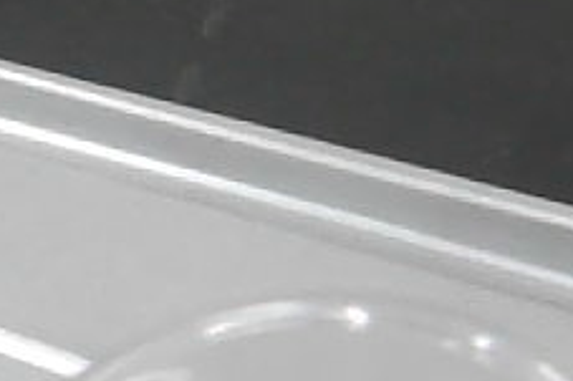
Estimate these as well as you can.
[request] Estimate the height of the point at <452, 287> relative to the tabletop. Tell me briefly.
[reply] It's 0.000 m up.
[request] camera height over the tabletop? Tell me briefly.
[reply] It's 0.131 m up.
